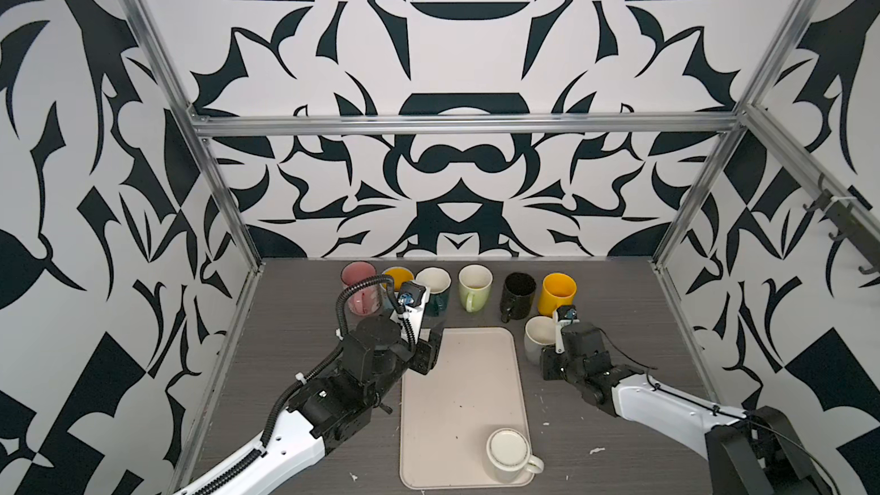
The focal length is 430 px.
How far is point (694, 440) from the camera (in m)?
0.519
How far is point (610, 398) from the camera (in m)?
0.655
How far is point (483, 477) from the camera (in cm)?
85.1
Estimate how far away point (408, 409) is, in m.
0.944
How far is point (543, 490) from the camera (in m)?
0.830
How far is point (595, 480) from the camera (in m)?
0.847
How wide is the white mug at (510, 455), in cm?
9.3
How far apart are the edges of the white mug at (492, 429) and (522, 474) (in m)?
0.095
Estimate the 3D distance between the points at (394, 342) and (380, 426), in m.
0.452
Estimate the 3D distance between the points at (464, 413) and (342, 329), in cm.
49.6
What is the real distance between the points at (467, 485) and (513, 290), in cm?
45.1
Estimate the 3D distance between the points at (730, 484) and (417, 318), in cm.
42.2
